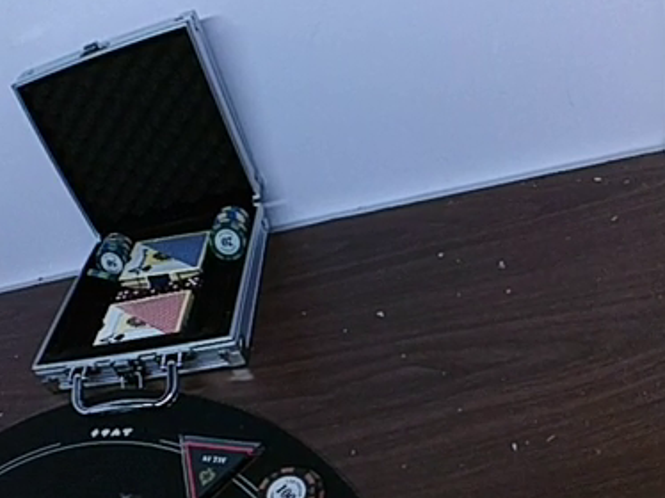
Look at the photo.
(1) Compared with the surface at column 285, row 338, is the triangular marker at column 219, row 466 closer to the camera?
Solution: yes
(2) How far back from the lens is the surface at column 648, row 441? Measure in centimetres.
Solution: 32.6 cm
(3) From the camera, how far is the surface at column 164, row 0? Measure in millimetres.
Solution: 537 mm
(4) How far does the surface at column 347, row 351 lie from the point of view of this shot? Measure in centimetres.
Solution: 47.1 cm
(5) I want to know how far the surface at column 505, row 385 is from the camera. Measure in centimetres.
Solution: 39.9 cm
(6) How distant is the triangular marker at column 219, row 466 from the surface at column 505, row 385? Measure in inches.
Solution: 8.1 in
